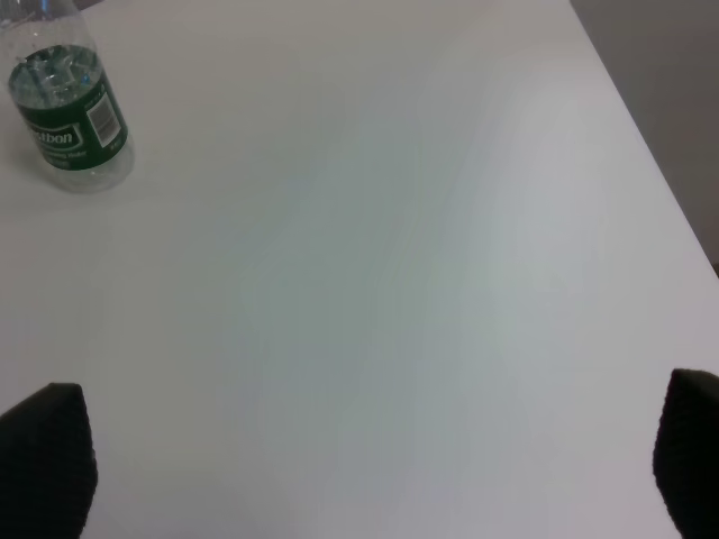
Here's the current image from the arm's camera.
- I need to point straight at the bottle. How much left/right, how much up/down in cm?
= left: 17.9 and up: 3.4
- how much further forward from the jaw tips to the bottle
Use cm. Leave out the unit.
= 31.1
